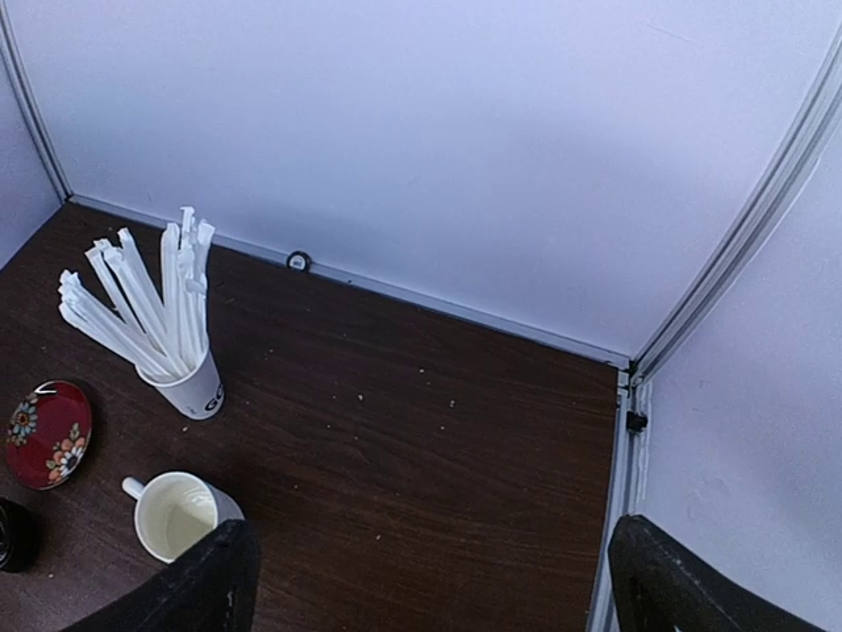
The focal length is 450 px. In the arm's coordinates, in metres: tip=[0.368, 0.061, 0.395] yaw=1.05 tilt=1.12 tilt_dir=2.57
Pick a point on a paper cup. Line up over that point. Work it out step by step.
Paper cup: pixel (198, 395)
Where the gripper would land: (394, 612)
Offset right in the image: about -0.225 m
Offset up in the image: about 0.202 m
Image right, in the arm's axes = (cos(yaw), sin(yaw)) = (cos(1.05), sin(1.05)) = (0.498, 0.867)
Image up, in the arm's axes = (-sin(yaw), cos(yaw)) = (-0.867, 0.498)
Move = offset right * image right + offset up * image up = -0.225 * (0.498, 0.867) + 0.202 * (-0.867, 0.498) = (-0.287, -0.094) m
New position = tip + move = (0.368, 0.061) + (-0.287, -0.094) = (0.081, -0.033) m
Length of the move = sqrt((-0.287)^2 + (-0.094)^2) = 0.302 m
Already lined up (within 0.02 m)? 0.302 >= 0.02, so no
